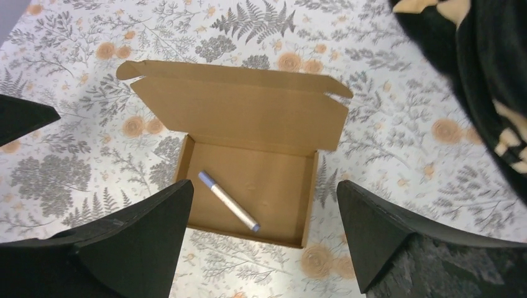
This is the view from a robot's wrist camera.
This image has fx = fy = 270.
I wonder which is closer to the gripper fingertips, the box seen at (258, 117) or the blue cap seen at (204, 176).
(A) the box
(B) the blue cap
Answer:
(A)
